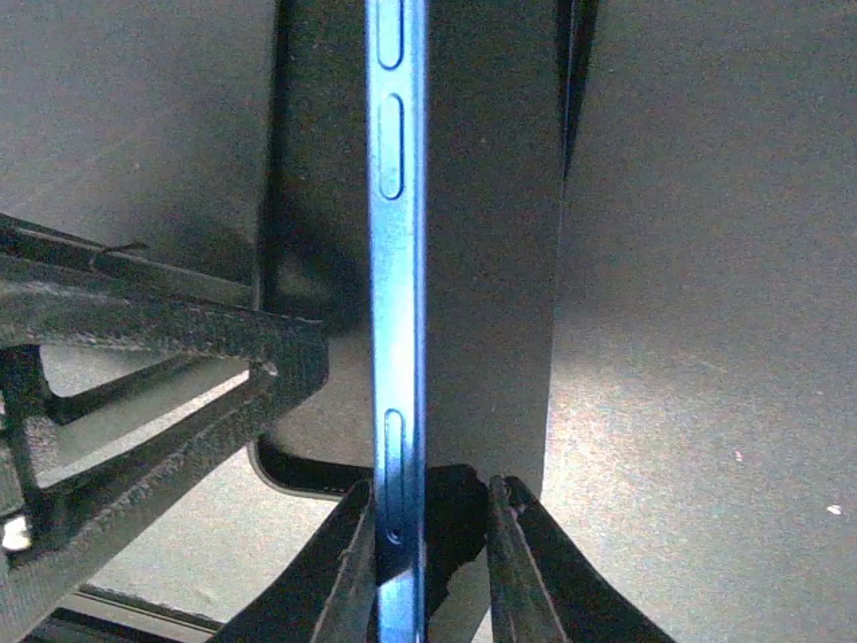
Depth of the blue phone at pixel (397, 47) from the viewer? Round it.
Answer: In this image, the depth of the blue phone is roughly 3 inches.
How do I reposition the tool tip sideways and up or down so it's aimed at the blue phone? Round it.
Answer: The planar move that aligns the end effector with the blue phone is 0 inches to the left and 3 inches up.
